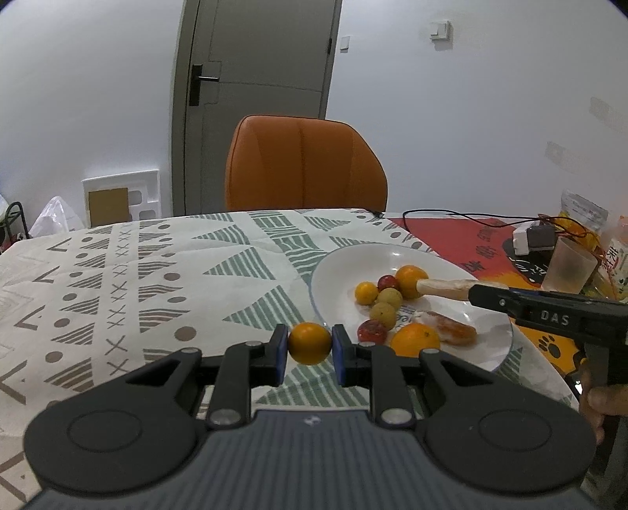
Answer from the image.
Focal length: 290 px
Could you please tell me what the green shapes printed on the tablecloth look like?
Striped triangles
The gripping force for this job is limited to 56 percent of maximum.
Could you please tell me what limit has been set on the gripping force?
The gripping force is limited to 56 percent of maximum.
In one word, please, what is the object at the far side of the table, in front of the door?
Chair
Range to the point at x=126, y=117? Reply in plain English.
The point at x=126, y=117 lies at roughly 114.3 centimeters from the camera.
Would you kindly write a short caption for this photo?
A black gripper holds a small round orange item over a table set with a plate of colourful fruit.
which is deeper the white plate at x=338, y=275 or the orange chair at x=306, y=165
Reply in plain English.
As for the white plate at x=338, y=275 and the orange chair at x=306, y=165, the farther away is the orange chair.
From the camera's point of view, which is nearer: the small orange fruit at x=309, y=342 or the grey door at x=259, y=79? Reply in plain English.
In this photo, of the small orange fruit at x=309, y=342 and the grey door at x=259, y=79, the one closer to the camera is the small orange fruit.
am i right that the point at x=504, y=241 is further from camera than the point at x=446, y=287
yes
